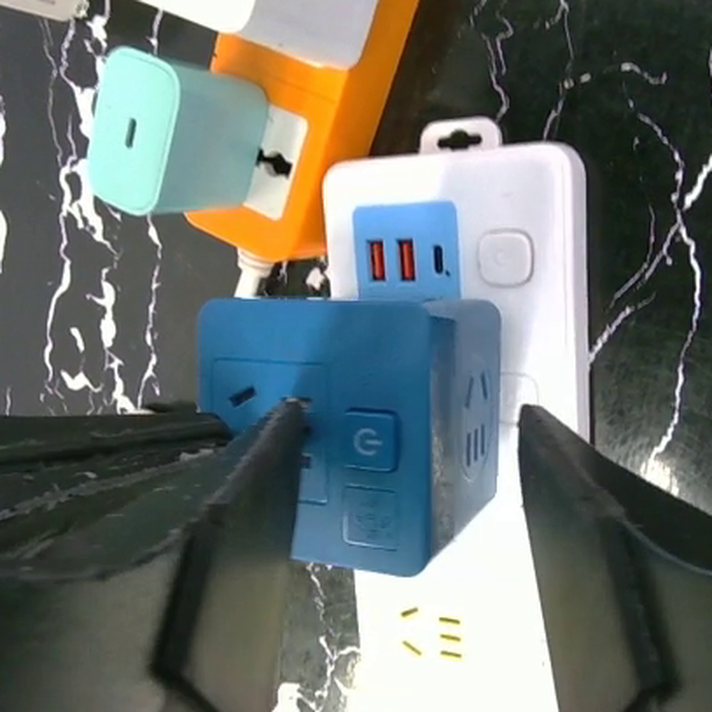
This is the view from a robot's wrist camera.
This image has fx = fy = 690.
1. Distance between end-effector fingertips and the strip near x=537, y=221? Use centimeters.
7.4 cm
